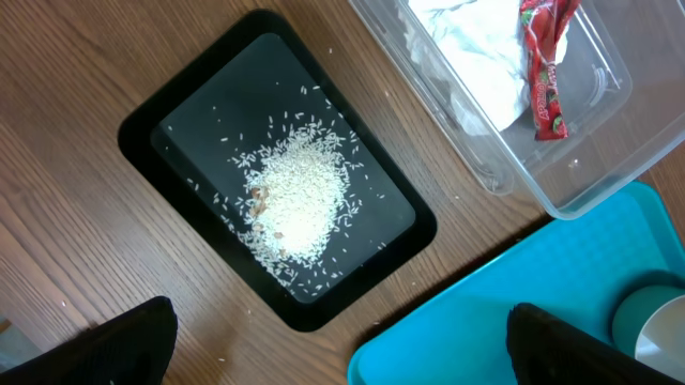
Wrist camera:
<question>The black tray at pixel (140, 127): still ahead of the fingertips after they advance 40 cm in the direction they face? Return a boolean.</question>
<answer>false</answer>
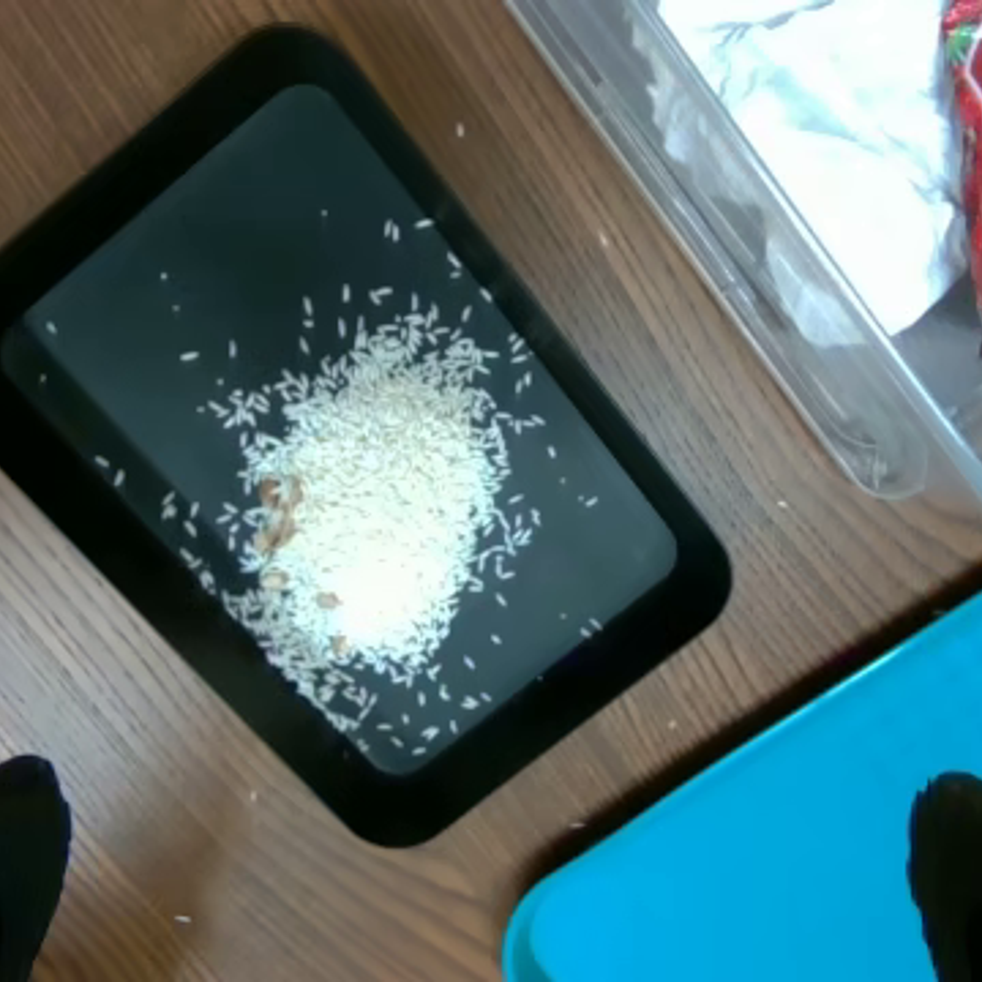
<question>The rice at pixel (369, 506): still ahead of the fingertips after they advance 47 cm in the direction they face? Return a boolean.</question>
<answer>false</answer>
